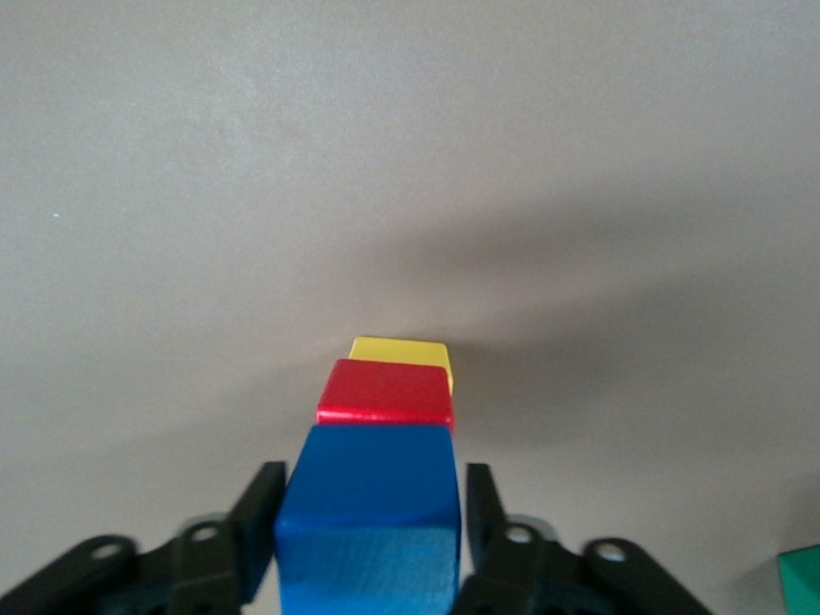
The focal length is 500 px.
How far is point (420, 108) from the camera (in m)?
0.238
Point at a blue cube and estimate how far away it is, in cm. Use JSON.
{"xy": [373, 514], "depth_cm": 12.6}
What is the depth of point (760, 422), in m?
0.282
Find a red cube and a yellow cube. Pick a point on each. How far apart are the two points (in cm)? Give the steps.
Red cube: at (386, 396), depth ≈ 18.0 cm
Yellow cube: at (400, 350), depth ≈ 24.1 cm
Gap in the image plane ≈ 1.2 cm
Depth gap = 24.1 − 18.0 = 6.1 cm
Total distance = √(gap in the image plane² + depth gap²) = √(1.2² + 6.1²) = 6.2 cm
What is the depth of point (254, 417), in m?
0.279
